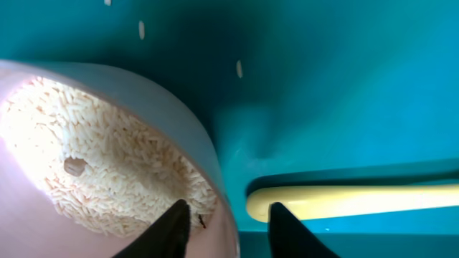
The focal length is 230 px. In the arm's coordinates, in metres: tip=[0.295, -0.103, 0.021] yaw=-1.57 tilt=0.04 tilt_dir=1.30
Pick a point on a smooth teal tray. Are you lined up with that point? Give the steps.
Smooth teal tray: pixel (338, 110)
Spot straight below the gripper: (230, 176)
Offset right in the image ≈ 0.046 m
Offset up in the image ≈ 0.037 m
Image right, in the arm's axes = (cos(yaw), sin(yaw)) = (cos(-1.57), sin(-1.57)) = (0.001, -1.000)
Image up, in the arm's axes = (-sin(yaw), cos(yaw)) = (1.000, 0.001)
Move = offset right × image right + offset up × image up = 0.046 × (0.001, -1.000) + 0.037 × (1.000, 0.001) = (0.037, -0.046) m
Target = tip + move = (0.295, -0.103) + (0.037, -0.046) = (0.332, -0.149) m
Distance to move = √(0.037² + (-0.046)²) = 0.059 m
Lined up (within 0.02 m)? 0.059 ≥ 0.02, so no
